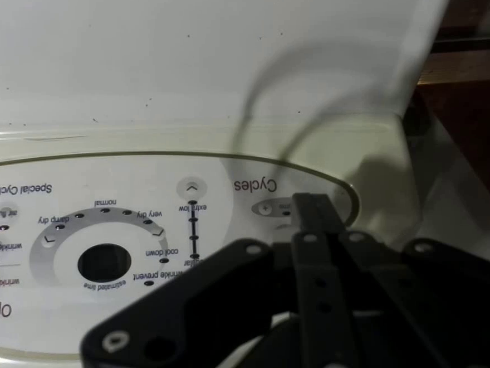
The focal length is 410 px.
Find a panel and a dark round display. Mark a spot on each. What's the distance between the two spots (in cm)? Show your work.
Panel: pixel (65, 329), depth: about 25.8 cm
Dark round display: pixel (104, 262), depth: about 27.2 cm
Difference across the image: about 4.5 cm
Depth difference = 27.2 - 25.8 = 1.4 cm
Total distance = sqrt(difference across the image^2 + depth difference^2) = sqrt(4.5^2 + 1.4^2) = 4.7 cm
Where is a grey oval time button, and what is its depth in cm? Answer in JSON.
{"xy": [266, 207], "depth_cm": 29.3}
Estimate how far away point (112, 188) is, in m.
0.287
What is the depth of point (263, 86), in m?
0.298
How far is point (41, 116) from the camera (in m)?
0.296
